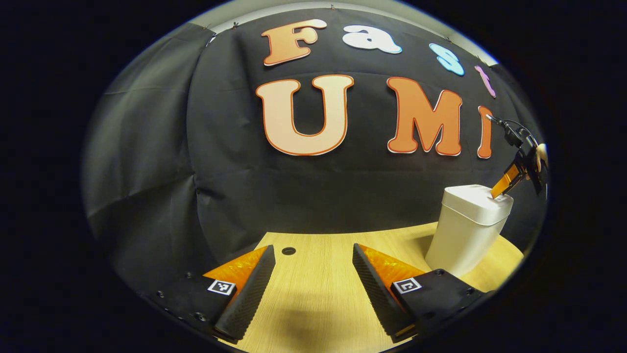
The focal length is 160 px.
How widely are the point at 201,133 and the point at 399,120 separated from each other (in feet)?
2.139

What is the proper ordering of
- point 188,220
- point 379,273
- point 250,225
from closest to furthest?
1. point 379,273
2. point 188,220
3. point 250,225

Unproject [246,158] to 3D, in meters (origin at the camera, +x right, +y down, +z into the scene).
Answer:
(-0.240, -0.089, 0.521)

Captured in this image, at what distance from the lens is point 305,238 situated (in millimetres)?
645

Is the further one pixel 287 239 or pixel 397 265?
pixel 287 239

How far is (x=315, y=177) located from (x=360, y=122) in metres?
0.256

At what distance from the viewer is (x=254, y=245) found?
623mm

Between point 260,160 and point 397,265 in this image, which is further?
point 260,160

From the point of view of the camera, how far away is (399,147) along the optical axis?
463mm

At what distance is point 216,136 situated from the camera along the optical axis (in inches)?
17.13

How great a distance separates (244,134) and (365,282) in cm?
56.1

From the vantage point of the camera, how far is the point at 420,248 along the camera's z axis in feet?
1.571

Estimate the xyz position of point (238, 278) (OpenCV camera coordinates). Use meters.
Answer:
(-0.052, 0.078, 0.080)

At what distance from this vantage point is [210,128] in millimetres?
414

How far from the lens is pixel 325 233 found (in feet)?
2.121

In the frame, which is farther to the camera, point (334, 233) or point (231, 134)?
point (334, 233)

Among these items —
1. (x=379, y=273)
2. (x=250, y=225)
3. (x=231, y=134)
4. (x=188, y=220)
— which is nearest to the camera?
(x=379, y=273)

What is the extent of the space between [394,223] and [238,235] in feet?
2.186

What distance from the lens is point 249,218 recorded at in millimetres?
587

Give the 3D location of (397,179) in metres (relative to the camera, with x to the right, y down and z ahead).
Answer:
(0.309, -0.003, 0.514)

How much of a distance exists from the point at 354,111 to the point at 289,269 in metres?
0.644

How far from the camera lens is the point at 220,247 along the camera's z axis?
0.478 m

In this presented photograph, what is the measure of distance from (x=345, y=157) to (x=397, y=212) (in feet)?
1.162
